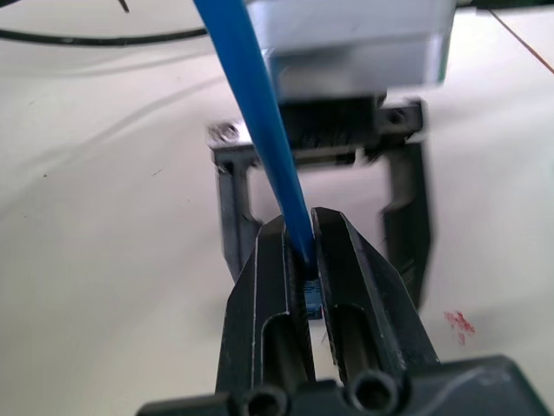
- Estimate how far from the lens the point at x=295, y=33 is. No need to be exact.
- 7 cm.
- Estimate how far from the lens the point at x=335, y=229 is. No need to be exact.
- 8 cm.
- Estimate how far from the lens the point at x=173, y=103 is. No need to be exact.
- 22 cm.
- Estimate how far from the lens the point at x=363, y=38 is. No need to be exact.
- 7 cm.
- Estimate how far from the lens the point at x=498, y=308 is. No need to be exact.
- 14 cm.
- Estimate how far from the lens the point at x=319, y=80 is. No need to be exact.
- 8 cm.
